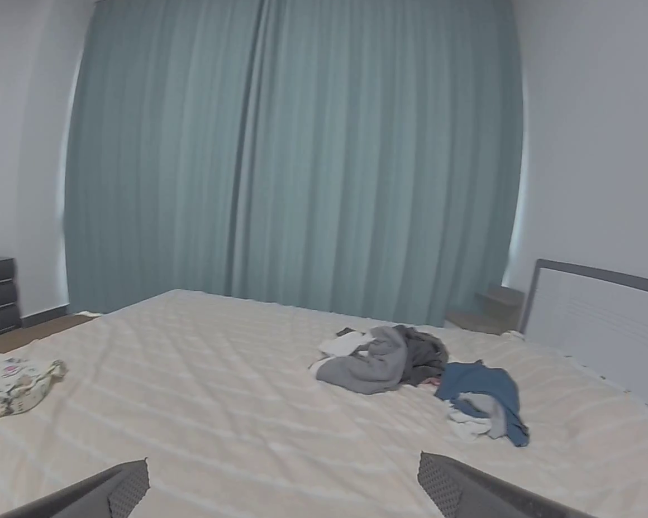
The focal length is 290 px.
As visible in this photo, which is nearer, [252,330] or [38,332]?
[252,330]

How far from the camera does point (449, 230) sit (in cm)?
175.2

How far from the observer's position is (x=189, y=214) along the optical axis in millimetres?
1782

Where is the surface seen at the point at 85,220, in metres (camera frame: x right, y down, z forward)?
(-1.848, -0.392, 1.833)

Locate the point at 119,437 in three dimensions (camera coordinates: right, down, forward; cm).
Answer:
(-34.5, 29.3, 34.9)

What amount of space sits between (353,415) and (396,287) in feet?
4.13

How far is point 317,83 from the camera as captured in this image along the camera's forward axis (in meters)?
1.72

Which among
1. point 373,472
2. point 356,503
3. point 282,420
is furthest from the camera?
point 282,420

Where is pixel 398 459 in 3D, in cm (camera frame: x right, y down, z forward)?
(14.5, 34.4, 43.1)

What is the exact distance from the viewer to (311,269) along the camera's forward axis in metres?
1.77

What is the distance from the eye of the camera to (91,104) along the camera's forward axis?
1758 millimetres

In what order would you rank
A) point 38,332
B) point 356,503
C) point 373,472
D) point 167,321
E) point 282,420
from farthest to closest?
point 38,332 > point 167,321 > point 282,420 > point 373,472 > point 356,503

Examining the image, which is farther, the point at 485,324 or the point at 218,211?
the point at 218,211

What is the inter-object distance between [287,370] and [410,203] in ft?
4.33

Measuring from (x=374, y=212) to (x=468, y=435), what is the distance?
1.37 meters

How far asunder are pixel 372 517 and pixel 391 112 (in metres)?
1.90

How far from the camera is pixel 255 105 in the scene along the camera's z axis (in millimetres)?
1709

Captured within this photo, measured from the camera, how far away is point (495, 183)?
1.74 m

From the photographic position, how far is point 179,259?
180.4cm

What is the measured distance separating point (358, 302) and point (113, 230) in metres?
1.85

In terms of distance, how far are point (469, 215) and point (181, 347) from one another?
174.9cm

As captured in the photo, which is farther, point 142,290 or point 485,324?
point 142,290

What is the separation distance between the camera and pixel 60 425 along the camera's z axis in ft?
1.06
